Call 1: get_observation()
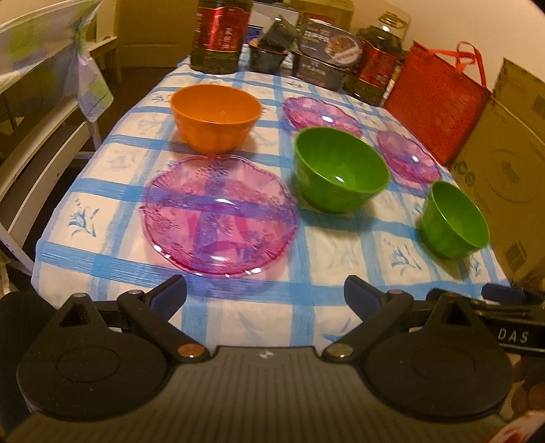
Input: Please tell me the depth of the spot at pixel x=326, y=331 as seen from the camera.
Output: The distance from the camera to the spot at pixel x=326, y=331 is 250 millimetres.
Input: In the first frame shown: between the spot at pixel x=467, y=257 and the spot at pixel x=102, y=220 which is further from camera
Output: Of the spot at pixel x=467, y=257 and the spot at pixel x=102, y=220, the one sitting further away is the spot at pixel x=467, y=257.
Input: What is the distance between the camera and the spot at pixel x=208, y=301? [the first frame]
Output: From where the picture was taken, the spot at pixel x=208, y=301 is about 243 millimetres away.
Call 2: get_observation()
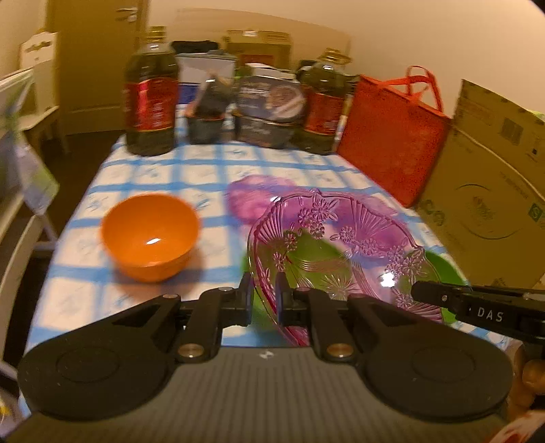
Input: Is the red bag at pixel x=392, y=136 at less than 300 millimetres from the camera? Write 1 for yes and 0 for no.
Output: 0
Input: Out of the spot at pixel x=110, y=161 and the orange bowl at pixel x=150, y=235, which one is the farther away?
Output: Measured from the camera, the farther of the spot at pixel x=110, y=161 and the orange bowl at pixel x=150, y=235 is the spot at pixel x=110, y=161.
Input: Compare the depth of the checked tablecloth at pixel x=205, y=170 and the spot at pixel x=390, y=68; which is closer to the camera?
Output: Of the checked tablecloth at pixel x=205, y=170 and the spot at pixel x=390, y=68, nearest the camera position is the checked tablecloth at pixel x=205, y=170.
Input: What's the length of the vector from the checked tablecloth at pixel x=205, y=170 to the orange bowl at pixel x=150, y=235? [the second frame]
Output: The actual distance between the checked tablecloth at pixel x=205, y=170 and the orange bowl at pixel x=150, y=235 is close to 258 millimetres.
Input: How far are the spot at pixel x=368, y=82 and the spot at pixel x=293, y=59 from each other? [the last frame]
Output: The spot at pixel x=368, y=82 and the spot at pixel x=293, y=59 are 1275 millimetres apart.
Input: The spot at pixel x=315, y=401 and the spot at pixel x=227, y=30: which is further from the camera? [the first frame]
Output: Checking the spot at pixel x=315, y=401 against the spot at pixel x=227, y=30, the farther from the camera turns out to be the spot at pixel x=227, y=30.
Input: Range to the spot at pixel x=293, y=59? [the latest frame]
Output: From the lens, the spot at pixel x=293, y=59 is about 1645 millimetres away.
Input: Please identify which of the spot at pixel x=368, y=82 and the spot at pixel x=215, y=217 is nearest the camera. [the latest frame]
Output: Measured from the camera, the closer of the spot at pixel x=368, y=82 and the spot at pixel x=215, y=217 is the spot at pixel x=215, y=217.
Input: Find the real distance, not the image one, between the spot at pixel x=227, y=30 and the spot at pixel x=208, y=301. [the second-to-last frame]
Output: Measured point to point, the spot at pixel x=227, y=30 and the spot at pixel x=208, y=301 are 671 millimetres apart.
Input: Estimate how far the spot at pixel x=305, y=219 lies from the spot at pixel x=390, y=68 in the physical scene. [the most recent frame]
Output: A straight line from the spot at pixel x=390, y=68 to the spot at pixel x=305, y=219 would be 1690 millimetres long.
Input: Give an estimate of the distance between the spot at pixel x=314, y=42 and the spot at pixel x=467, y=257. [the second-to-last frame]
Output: The vector from the spot at pixel x=314, y=42 to the spot at pixel x=467, y=257 has a length of 725 millimetres.
